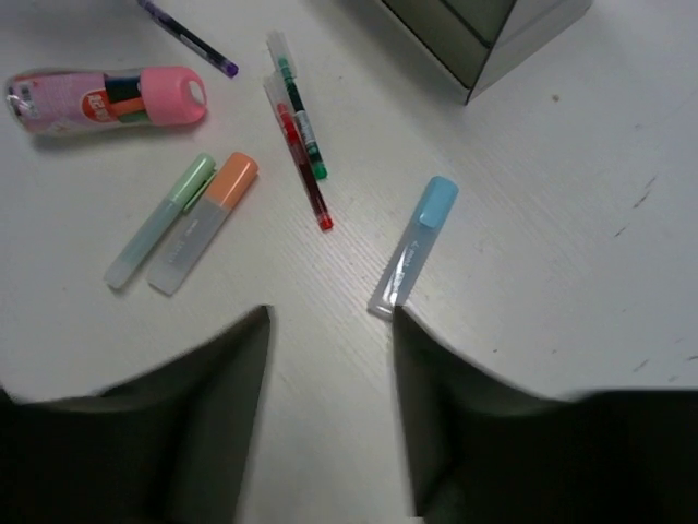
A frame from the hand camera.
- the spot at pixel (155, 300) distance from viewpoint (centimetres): 31
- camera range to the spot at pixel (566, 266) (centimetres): 33
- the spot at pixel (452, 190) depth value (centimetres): 33
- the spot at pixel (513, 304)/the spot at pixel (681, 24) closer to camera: spot at pixel (513, 304)
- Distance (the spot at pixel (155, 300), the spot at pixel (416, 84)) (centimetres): 28
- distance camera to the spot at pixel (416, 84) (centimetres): 37
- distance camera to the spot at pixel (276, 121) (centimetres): 35
